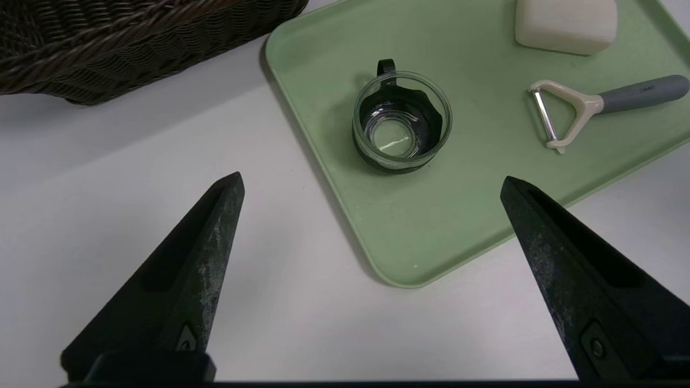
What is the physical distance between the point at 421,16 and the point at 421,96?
110 millimetres

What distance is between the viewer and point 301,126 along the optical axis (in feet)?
0.99

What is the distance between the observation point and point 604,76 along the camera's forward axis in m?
0.34

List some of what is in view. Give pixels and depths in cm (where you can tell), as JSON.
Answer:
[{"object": "glass cup", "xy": [401, 124]}, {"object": "peeler", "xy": [609, 105], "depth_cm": 31.2}]

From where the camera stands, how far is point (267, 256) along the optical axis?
0.29 meters

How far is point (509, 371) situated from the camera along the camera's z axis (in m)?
0.27

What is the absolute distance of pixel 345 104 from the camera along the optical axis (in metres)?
0.32

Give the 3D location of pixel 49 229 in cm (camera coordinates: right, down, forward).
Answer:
(-24.7, 2.8, 28.8)

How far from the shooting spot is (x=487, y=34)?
1.120 feet

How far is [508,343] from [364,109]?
222mm

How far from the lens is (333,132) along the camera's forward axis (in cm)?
31.3

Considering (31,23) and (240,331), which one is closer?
(240,331)

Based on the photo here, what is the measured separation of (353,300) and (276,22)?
26.0 cm

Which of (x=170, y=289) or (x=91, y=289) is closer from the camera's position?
(x=170, y=289)

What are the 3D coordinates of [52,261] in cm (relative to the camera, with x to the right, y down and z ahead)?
(-24.0, 5.3, 28.2)

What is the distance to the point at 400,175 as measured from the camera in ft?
1.00

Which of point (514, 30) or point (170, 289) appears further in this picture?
point (514, 30)

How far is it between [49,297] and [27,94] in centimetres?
18.6
